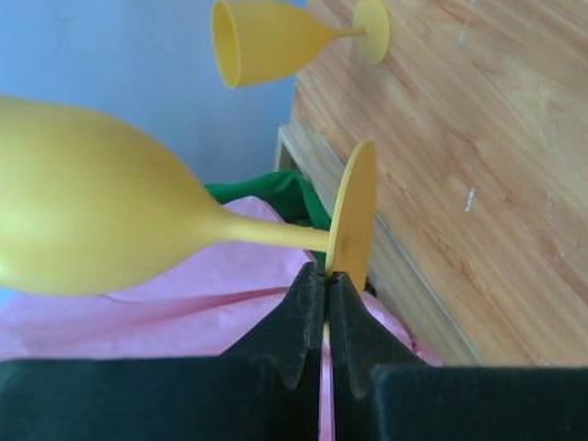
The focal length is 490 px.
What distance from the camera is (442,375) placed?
0.034 m

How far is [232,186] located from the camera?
63.2 cm

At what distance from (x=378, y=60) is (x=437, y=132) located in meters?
0.119

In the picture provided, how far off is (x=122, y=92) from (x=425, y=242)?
0.475m

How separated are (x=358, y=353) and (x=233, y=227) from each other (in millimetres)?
111

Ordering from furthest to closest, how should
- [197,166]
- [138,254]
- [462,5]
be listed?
[197,166], [462,5], [138,254]

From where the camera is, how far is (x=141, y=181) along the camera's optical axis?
0.184m

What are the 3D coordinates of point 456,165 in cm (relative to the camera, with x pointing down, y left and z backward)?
(-5.3, -15.4, -45.2)

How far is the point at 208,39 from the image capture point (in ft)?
2.300

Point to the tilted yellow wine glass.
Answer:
(74, 212)

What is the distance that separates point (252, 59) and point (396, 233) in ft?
0.865

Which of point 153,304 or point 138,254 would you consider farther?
point 153,304

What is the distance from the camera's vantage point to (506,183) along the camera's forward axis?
1.303 ft

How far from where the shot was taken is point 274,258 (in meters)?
0.482

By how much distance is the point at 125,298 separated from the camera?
0.455m

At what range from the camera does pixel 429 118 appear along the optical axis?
0.472 metres

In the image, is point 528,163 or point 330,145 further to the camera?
point 330,145

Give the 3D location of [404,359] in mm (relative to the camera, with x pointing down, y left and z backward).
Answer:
(23, -18, -79)
